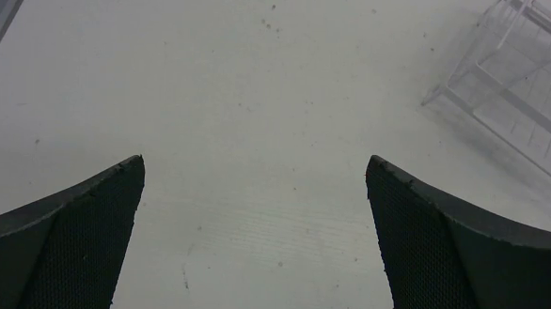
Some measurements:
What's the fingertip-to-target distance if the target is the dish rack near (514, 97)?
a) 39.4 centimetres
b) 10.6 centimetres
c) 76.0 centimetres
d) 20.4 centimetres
a)
